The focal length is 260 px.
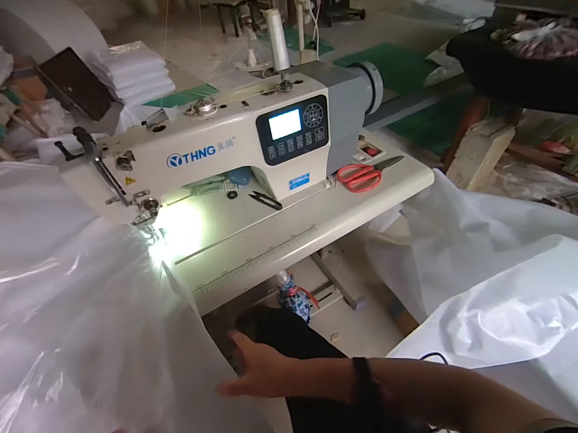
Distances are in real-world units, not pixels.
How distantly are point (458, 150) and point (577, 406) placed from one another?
127.0 cm

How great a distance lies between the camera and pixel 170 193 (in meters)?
0.652

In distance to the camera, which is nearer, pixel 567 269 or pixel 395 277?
pixel 567 269

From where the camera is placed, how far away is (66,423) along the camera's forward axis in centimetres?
37.9

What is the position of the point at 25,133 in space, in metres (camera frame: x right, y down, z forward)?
(-2.067, -0.650, 2.043)

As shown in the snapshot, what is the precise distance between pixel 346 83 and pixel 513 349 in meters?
0.661

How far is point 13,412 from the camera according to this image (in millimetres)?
373

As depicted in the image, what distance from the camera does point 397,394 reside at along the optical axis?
0.360 metres

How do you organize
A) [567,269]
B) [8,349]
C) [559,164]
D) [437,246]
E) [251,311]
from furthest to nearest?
[559,164] > [251,311] > [437,246] > [567,269] > [8,349]

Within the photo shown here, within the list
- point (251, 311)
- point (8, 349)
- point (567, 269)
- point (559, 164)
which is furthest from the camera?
point (559, 164)

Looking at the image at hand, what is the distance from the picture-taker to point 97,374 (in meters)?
0.391

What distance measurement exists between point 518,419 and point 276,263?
38.6cm

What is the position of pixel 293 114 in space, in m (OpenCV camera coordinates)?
(0.009, -0.190, 0.483)

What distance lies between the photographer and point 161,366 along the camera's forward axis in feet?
1.320

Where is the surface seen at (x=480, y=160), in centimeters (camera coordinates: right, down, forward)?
(104.1, -30.3, 142.0)

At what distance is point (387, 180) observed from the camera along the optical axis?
24.70 inches

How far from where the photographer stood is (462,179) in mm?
1497

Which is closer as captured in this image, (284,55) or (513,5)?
(284,55)

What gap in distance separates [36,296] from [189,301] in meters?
0.262

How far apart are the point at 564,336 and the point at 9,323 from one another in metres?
1.042

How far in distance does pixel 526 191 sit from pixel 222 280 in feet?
5.579

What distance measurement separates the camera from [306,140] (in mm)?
525
